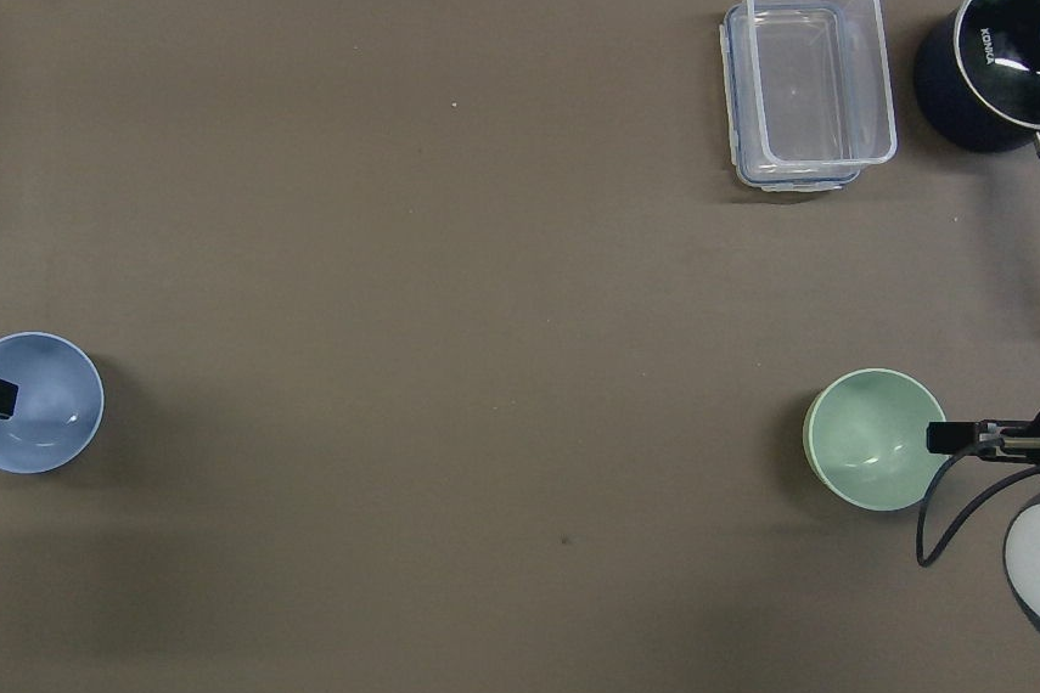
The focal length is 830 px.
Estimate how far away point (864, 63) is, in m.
0.882
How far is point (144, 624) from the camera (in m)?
0.823
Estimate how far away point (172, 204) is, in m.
0.877
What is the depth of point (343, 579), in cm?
83.4
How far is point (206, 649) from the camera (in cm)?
81.9
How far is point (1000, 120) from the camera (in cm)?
81.9
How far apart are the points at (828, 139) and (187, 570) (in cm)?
79.9
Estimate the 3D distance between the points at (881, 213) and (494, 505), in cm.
50.9
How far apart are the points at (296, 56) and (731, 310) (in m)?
0.529
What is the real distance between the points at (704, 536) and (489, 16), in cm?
58.6
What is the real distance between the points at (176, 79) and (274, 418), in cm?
37.6
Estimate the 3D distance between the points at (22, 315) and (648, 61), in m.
0.708
